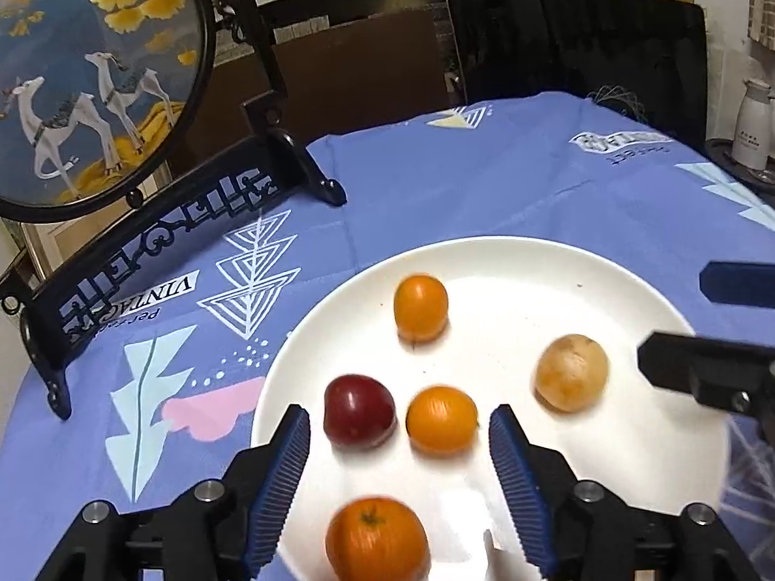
1. Treated as a south-up map, would the red plum @ (357, 411) lie to the north of the larger orange @ (376, 545)?
no
2. If things can only be pushed leftward in the camera's view, which of the tan fruit @ (572, 373) or the larger orange @ (376, 545) should be pushed to widen the gap between them?
the larger orange
3. A point further along the ray from the red plum @ (357, 411) past the tan fruit @ (572, 373) lies on which side of the tan fruit @ (572, 373), right or left?
right
